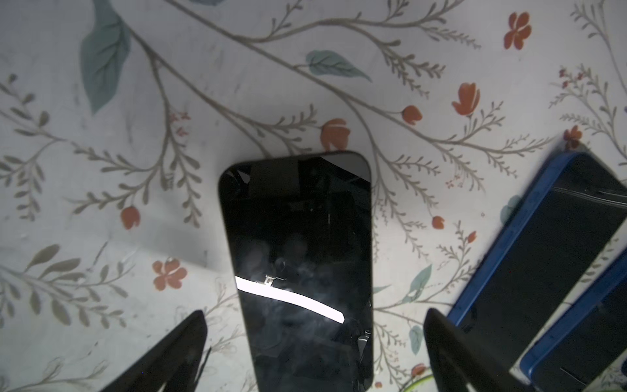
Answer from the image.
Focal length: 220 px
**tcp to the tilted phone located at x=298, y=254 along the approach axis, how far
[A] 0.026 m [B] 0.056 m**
A

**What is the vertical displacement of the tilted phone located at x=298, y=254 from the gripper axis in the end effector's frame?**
Up: 0.011 m

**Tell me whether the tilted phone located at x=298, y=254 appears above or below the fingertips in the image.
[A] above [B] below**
A

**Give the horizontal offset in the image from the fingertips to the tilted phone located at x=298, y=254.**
Left: 0.008 m

